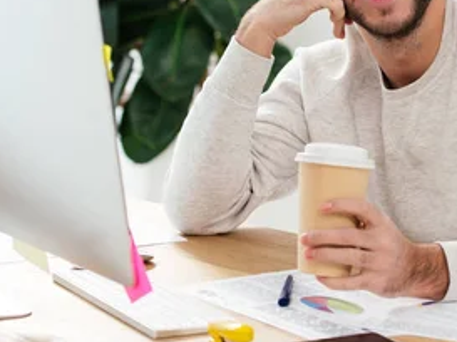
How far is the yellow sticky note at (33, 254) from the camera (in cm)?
181.7
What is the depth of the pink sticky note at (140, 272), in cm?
141.5
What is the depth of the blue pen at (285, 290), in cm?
170.3
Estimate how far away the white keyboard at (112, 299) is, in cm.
164.7
